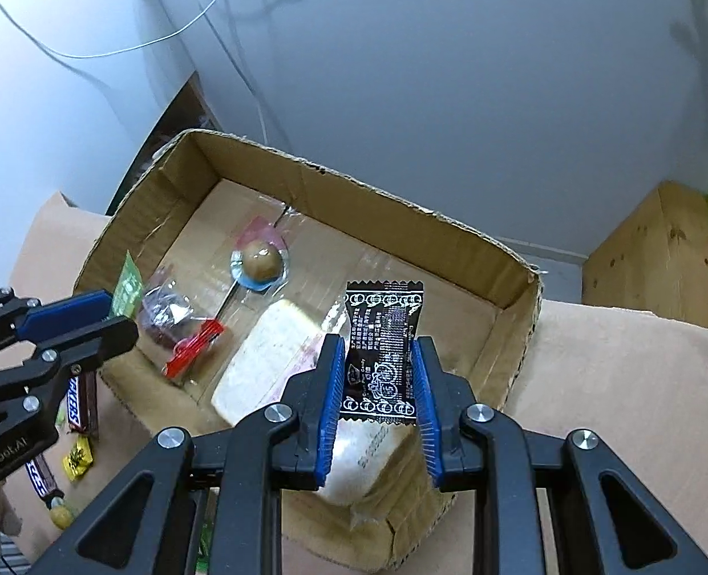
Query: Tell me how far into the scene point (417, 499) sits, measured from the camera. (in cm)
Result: Depth: 16.0 centimetres.
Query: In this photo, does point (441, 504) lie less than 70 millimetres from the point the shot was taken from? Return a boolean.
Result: false
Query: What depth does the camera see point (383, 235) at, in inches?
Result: The camera is 8.3 inches from point (383, 235).
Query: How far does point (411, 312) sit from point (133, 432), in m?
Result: Around 0.240 metres, point to point.
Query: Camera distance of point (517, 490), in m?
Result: Its depth is about 0.054 metres.
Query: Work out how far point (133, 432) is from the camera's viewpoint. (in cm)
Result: The depth is 21.9 centimetres.
